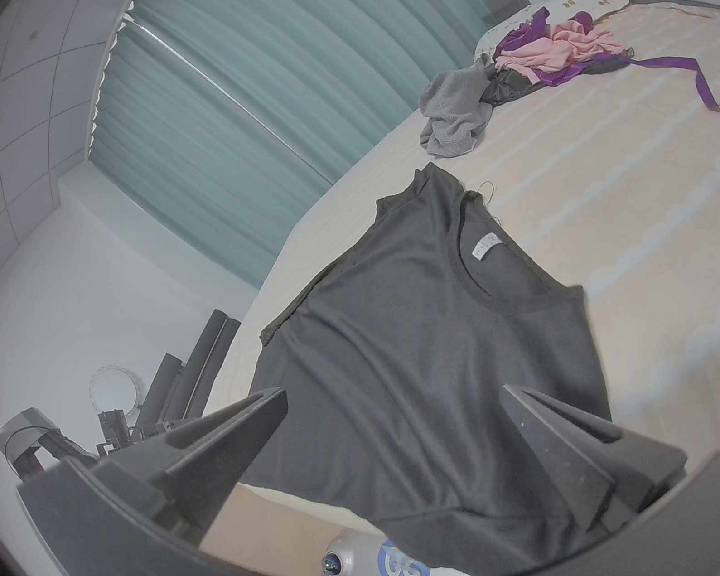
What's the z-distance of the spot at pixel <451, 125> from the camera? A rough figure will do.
roughly 33 cm
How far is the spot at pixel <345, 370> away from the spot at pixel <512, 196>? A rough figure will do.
roughly 28 cm
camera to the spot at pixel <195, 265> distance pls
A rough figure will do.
roughly 228 cm
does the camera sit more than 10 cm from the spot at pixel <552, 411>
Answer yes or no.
no
